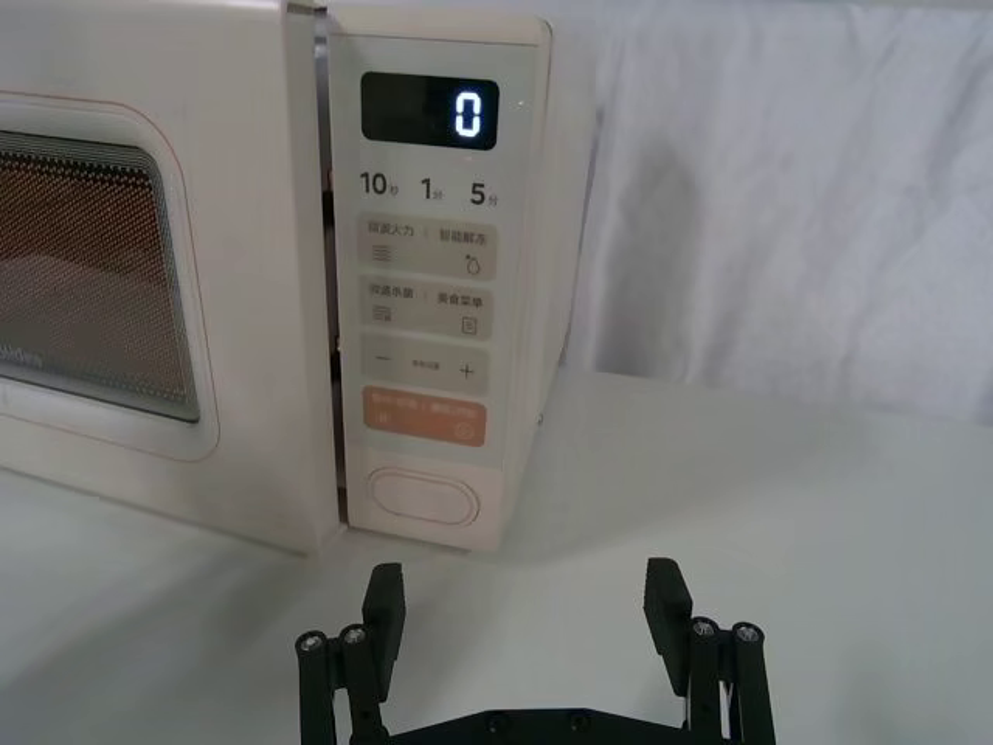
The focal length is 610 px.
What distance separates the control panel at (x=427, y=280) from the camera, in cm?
Roughly 25.3cm
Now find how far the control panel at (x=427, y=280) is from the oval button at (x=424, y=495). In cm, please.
Roughly 11.1cm
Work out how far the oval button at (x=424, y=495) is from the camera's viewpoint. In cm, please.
Roughly 30.4cm
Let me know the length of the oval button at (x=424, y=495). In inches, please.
Roughly 2.2in
